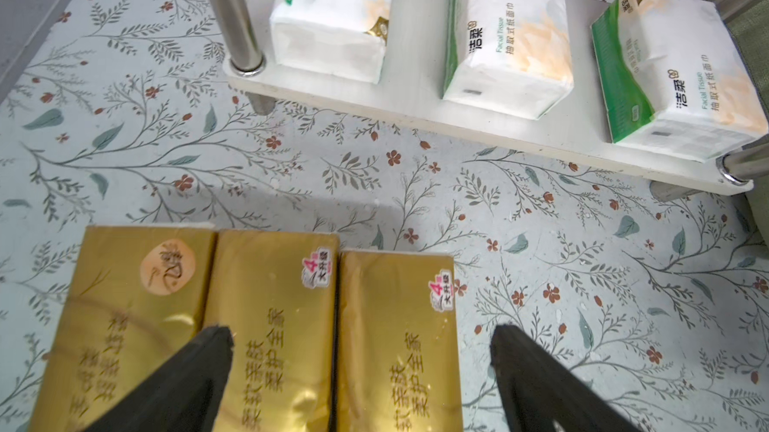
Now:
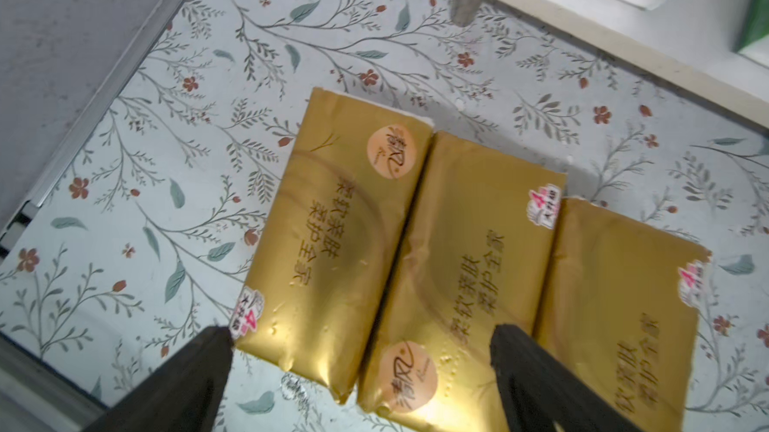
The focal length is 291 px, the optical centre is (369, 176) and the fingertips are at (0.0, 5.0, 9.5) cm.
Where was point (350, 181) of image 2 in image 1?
[124, 312]
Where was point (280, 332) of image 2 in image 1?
out of view
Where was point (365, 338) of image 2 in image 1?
out of view
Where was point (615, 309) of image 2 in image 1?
[386, 338]
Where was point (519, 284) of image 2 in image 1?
[304, 349]
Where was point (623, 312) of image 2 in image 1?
[390, 339]
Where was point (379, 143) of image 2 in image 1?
[152, 263]
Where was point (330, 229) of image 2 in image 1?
[104, 371]
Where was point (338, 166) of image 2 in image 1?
[110, 301]
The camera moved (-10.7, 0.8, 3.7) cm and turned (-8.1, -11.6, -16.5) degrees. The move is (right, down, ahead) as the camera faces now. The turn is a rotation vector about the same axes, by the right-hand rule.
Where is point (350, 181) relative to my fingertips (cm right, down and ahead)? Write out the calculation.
Same point in image 1: (124, 312)
Lens distortion: small
With the camera's turn undone = (124, 312) rotated by (8.1, 11.6, 16.5) degrees = (199, 197)
Disparity in x = 199 − 350 = -151 px
Pixels from centre = 199 − 369 = -170 px
Depth = (focal length × move right − pixels from centre × move ahead) / disparity = (291 × (-10.7) − (-170) × 3.7) / (-151) = (-3113.7 − (-629)) / (-151) = -2484.7 / (-151) = 16.5 cm
Right of the camera = (x − centre x) × depth / focal length = (350 − 369) × 16.5 / 291 = -1.1 cm
Down from the camera = (y − centre y) × depth / focal length = (181 − 176) × 16.5 / 291 = 0.3 cm
From the fingertips = (right, down, depth) − fingertips = (-1.1, 0.3, 16.5) − (0.0, 5.0, 9.5) = (-1.1, -4.7, 7.0) cm
Between the fingers? no
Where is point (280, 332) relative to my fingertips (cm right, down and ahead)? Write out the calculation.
Same point in image 1: out of view, so can't triangulate
Depth ≈ 15.0 cm
Right of the camera ≈ -4.6 cm
Down from the camera ≈ 7.5 cm
From the fingertips = (right, down, depth) − fingertips = (-4.6, 7.5, 15.0) − (0.0, 5.0, 9.5) = (-4.6, 2.5, 5.5) cm
Between the fingers? no
